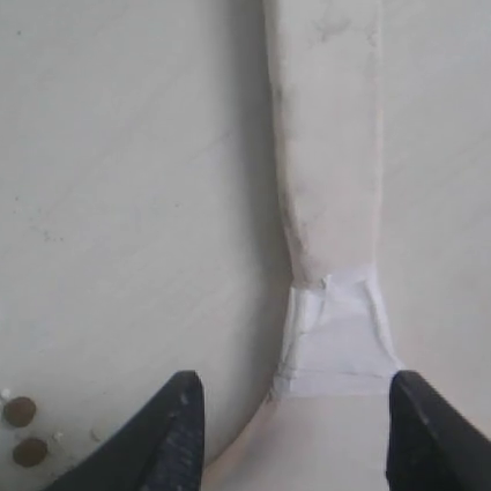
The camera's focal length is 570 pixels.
Gripper to the right of the silver ferrule seen at (340, 335)? -> no
The spot occupied by the taped handle seen at (325, 173) is where the silver ferrule seen at (340, 335) needs to end up; what move in the camera's left/right, up/down and forward/back directions gets it there? -> left: 0.2 inches, then up: 1.6 inches, then back: 0.4 inches
